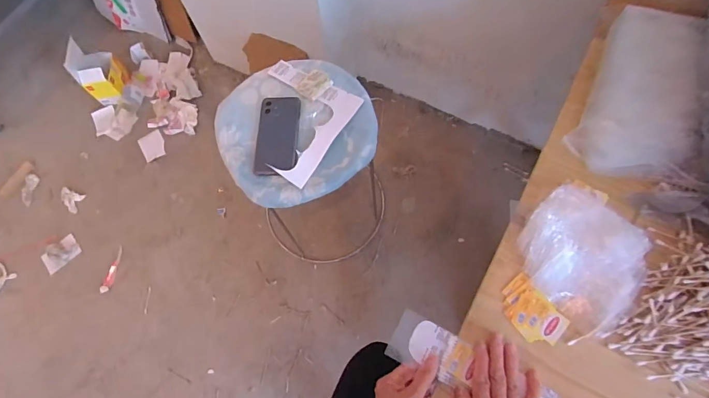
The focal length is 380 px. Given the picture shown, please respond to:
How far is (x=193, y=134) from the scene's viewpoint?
1211mm

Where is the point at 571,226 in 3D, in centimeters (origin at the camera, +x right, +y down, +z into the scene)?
(28.3, 3.5, 51.0)

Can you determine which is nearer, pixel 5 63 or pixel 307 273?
pixel 307 273

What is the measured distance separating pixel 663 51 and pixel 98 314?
1.34m

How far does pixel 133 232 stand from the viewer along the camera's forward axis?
110.6 cm

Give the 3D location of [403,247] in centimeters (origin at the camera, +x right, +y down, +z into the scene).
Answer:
(13.7, 13.5, 107.3)

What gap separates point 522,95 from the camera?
1.00 metres

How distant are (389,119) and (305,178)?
1.965 feet

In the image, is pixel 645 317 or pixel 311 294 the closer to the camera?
pixel 645 317

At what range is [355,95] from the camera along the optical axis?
73.3cm

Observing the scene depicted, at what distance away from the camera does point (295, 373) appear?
953 millimetres

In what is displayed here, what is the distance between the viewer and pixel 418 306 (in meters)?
0.99

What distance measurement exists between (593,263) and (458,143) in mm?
718

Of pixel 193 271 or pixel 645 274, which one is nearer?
pixel 645 274

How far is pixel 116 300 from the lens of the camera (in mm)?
1033

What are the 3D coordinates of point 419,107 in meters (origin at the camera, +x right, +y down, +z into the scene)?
(0.203, -0.285, 1.199)

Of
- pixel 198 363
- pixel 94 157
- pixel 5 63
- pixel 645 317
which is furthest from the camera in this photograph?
pixel 5 63

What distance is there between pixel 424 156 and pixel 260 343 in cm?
70.5

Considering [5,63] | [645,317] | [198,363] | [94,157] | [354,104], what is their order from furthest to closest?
[5,63] → [94,157] → [198,363] → [354,104] → [645,317]

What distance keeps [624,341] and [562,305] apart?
0.250 feet

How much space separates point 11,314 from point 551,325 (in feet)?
4.41

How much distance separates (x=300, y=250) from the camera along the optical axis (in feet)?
3.48

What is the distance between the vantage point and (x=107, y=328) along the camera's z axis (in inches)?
39.65
